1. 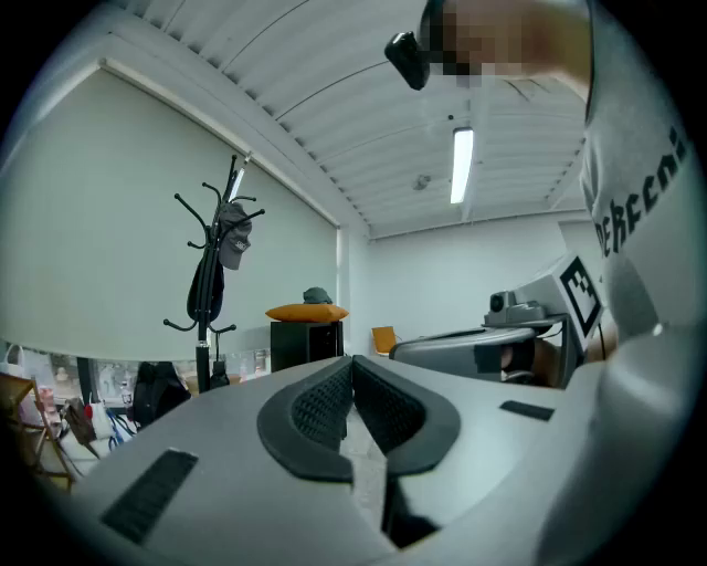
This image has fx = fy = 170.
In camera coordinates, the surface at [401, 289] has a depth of 3.09m.
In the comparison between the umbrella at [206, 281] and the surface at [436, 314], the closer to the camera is the umbrella at [206, 281].
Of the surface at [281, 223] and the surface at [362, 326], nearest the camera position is the surface at [281, 223].
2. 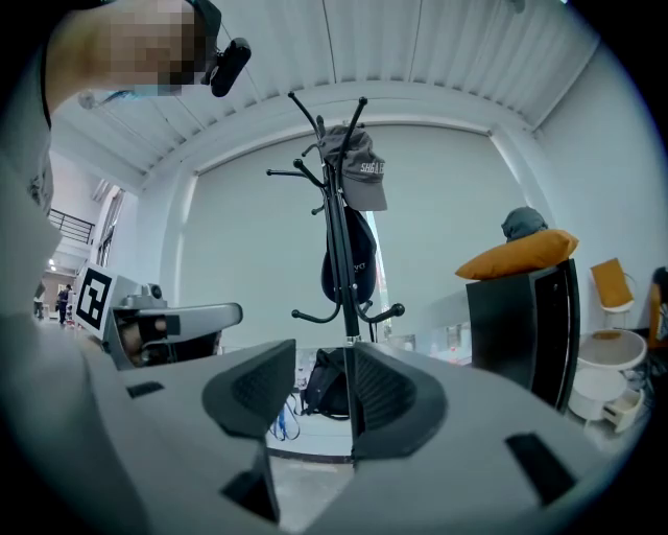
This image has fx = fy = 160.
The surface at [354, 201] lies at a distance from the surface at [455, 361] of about 1.15m.
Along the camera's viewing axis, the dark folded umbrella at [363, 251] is 0.41m out.
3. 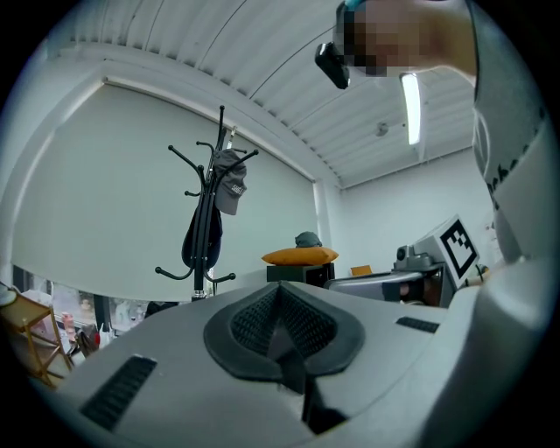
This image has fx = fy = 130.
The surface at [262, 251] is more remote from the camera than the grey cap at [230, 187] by 0.83m.
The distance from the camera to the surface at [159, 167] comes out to 0.80m.
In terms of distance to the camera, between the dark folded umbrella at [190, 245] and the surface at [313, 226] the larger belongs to the surface at [313, 226].
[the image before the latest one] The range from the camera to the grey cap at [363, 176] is 0.35m.
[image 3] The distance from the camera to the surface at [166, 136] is 0.85m.
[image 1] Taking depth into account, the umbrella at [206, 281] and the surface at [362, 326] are 2.46m apart.
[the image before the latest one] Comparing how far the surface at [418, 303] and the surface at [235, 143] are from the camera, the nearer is the surface at [418, 303].
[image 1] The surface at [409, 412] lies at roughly 0.06m from the camera.
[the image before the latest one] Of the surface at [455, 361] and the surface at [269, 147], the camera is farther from the surface at [269, 147].
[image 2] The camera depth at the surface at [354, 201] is 0.38m.
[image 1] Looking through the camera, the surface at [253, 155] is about 1.27m away.
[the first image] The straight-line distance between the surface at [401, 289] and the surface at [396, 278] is 0.27m.
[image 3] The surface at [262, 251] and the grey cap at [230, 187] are 0.94m apart.
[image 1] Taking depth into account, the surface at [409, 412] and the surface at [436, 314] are 3.10m apart.
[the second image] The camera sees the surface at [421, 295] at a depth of 0.87m.
